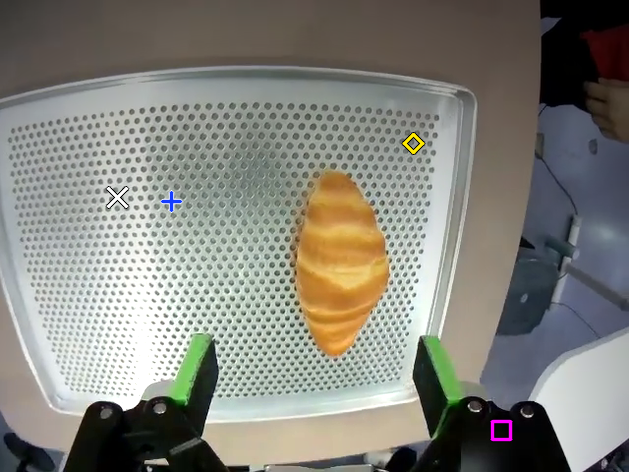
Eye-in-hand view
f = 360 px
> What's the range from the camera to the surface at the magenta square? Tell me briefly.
7.8 centimetres from the camera.
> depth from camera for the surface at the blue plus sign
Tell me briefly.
Somewhere near 24.5 centimetres.
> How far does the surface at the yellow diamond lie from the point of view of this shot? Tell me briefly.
26.3 centimetres, roughly.
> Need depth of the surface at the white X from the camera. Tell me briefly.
Looks like 23.6 centimetres.
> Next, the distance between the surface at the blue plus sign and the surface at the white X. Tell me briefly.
Around 4.3 centimetres, point to point.
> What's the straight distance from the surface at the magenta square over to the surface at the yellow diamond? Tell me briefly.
~22.7 centimetres
